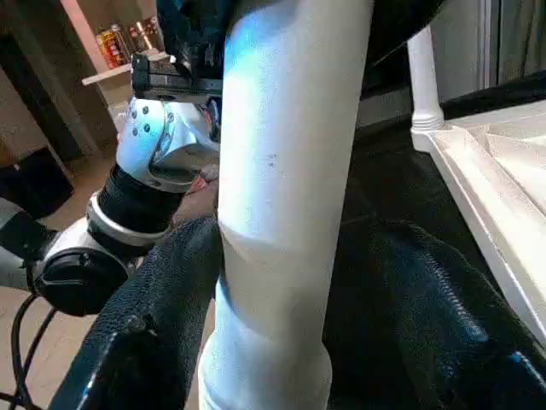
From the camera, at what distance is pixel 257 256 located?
9.5 cm

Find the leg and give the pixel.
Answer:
(291,171)
